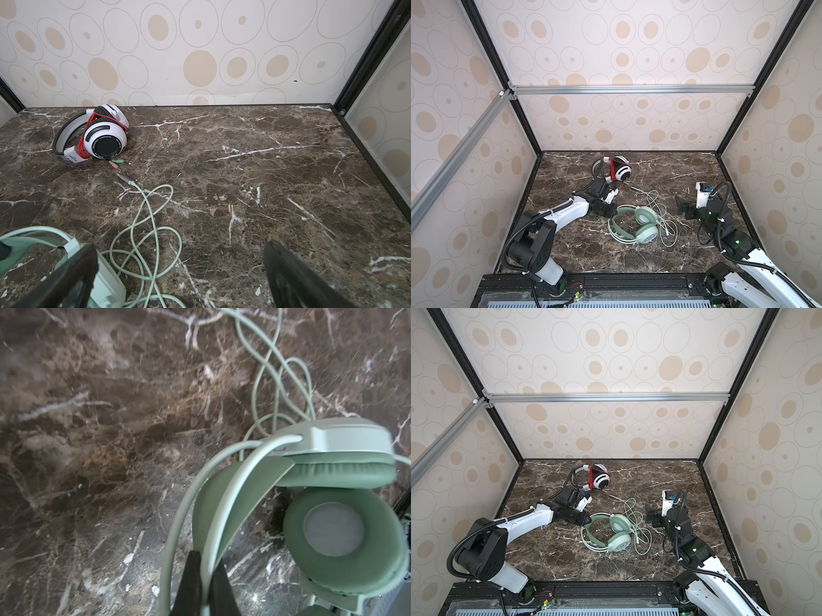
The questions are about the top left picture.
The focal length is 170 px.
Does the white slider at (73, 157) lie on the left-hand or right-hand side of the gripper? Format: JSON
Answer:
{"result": "left"}
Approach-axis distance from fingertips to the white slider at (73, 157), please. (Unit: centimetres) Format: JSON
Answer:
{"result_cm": 32.4}
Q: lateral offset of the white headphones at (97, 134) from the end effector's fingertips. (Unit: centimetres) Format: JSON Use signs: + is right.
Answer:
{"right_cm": -18.8}
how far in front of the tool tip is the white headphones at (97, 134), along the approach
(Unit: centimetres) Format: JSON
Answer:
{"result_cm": 31.1}
